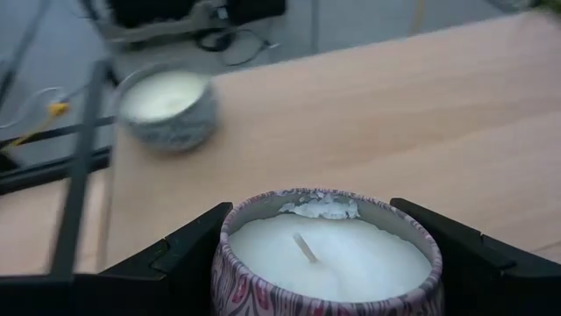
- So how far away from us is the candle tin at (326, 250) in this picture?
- About 8 centimetres
